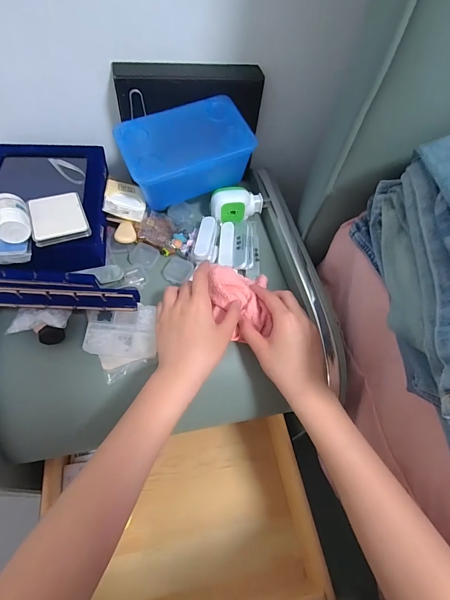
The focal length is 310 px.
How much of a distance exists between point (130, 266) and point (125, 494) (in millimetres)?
269

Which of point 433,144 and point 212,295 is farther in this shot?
point 212,295

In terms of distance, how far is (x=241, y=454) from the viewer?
493 mm

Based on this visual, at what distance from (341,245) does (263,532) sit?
424 millimetres

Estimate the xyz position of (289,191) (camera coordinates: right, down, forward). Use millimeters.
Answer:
(107, -179, 509)

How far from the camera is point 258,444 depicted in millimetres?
501

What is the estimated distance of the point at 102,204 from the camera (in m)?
0.405

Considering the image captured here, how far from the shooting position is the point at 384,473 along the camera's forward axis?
28.3 cm

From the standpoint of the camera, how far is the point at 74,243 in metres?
0.354

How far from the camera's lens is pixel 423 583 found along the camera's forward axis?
23.8cm

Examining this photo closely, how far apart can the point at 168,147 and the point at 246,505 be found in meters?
0.519

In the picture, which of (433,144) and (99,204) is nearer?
(433,144)

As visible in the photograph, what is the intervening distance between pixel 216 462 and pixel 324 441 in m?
0.250

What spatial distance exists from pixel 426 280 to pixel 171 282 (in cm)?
29.0

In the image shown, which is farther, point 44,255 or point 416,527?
point 44,255

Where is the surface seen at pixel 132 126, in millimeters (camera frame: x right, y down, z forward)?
(-120, -225, 402)

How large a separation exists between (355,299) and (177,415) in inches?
10.47

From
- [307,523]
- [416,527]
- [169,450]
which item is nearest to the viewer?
[416,527]

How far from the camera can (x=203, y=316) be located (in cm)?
31.9

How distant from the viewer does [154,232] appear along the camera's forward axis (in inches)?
16.54

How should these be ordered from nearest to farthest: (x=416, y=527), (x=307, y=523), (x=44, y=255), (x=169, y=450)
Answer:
(x=416, y=527) → (x=44, y=255) → (x=307, y=523) → (x=169, y=450)

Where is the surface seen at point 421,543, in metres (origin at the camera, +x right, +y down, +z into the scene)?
(0.161, 0.199, 0.253)

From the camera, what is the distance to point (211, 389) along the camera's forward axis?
49.6 cm
